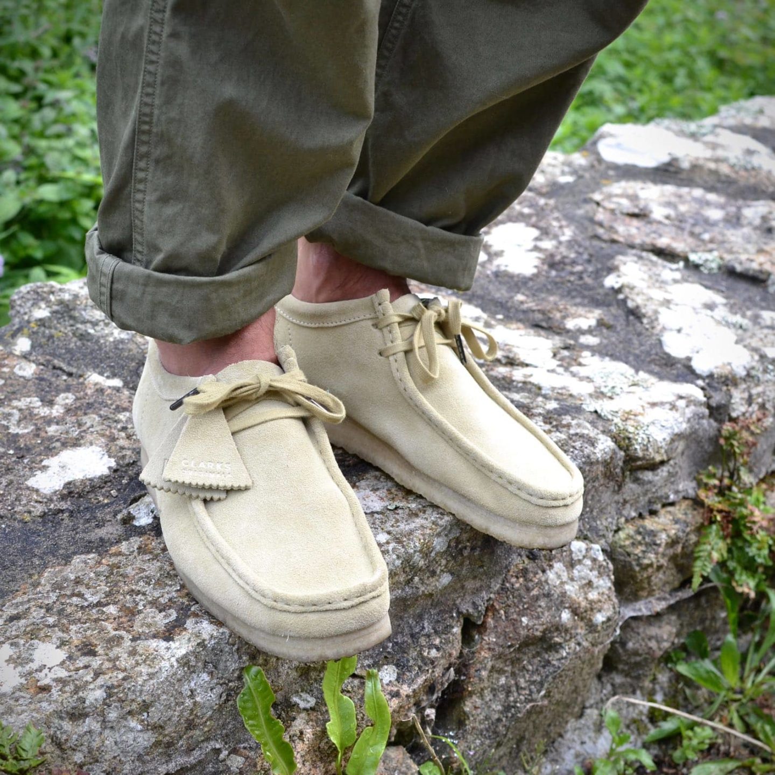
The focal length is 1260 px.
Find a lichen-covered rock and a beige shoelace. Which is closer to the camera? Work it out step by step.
Lichen-covered rock: at (533, 653), depth ~ 88.8 cm
Beige shoelace: at (264, 390), depth ~ 75.2 cm
Compare the depths: 75.2 < 88.8
Closer to the camera: beige shoelace
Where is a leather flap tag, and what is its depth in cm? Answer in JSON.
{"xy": [207, 456], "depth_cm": 73.3}
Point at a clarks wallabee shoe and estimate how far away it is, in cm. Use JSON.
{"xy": [261, 507], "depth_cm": 72.8}
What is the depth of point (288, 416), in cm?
76.4
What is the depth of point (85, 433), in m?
0.885
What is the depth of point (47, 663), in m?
0.689
